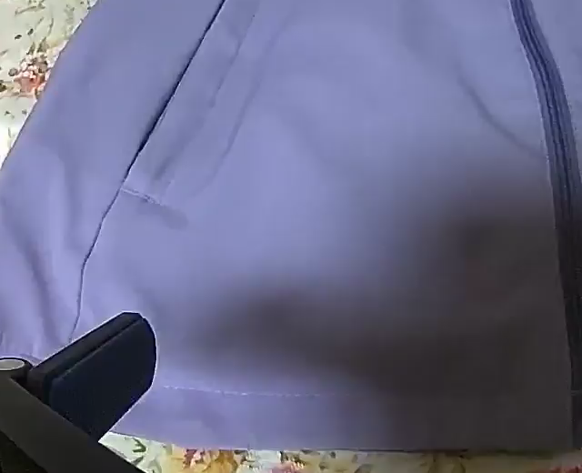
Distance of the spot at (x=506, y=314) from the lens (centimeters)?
21.4 centimeters.
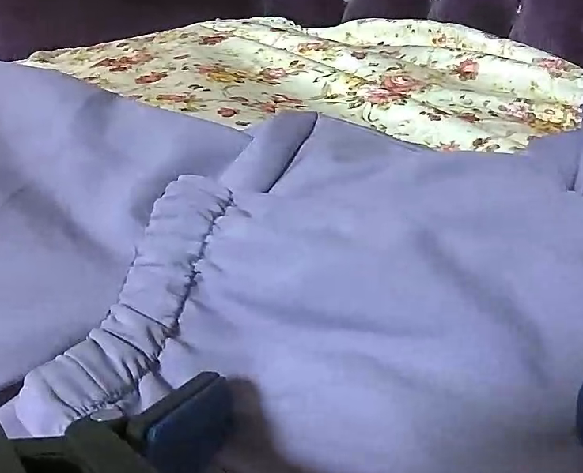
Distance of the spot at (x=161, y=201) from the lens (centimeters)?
19.3 centimeters.
